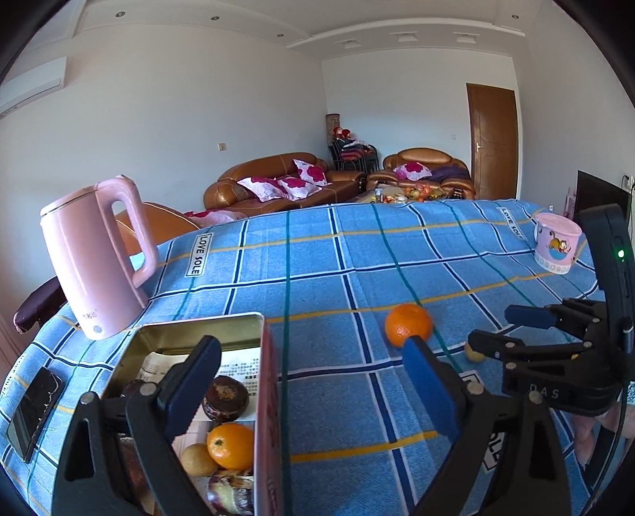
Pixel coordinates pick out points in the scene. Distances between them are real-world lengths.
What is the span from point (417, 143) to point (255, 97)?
2645 mm

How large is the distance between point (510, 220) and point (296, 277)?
46.2 centimetres

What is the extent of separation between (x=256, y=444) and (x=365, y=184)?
3.623 metres

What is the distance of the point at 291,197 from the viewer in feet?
7.720

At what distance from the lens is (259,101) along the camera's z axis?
2.608m

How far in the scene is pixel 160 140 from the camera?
5.768 ft

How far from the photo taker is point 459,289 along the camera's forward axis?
27.1cm

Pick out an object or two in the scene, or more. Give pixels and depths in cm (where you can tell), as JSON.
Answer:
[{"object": "pink metal tin", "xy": [265, 401], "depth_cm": 14.2}, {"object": "black phone", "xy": [33, 412]}, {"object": "loose orange", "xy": [408, 325], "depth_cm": 20.0}, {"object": "pink kettle", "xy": [93, 262]}, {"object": "dark round fruit", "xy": [226, 398], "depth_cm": 15.8}]

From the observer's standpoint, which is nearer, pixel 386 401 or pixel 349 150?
pixel 386 401

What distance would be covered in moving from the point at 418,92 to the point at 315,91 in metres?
1.806

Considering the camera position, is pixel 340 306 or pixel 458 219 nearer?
pixel 340 306

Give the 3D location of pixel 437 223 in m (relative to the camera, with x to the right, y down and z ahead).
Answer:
(0.226, -0.085, 0.383)

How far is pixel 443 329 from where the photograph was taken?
22.3 centimetres

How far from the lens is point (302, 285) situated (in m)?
0.322

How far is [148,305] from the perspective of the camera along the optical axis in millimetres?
328

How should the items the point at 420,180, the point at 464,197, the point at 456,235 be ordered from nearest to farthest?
the point at 456,235 < the point at 464,197 < the point at 420,180

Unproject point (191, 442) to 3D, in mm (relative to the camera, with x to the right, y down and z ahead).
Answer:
(-95, 137, 141)

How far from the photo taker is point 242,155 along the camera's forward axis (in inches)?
103.81
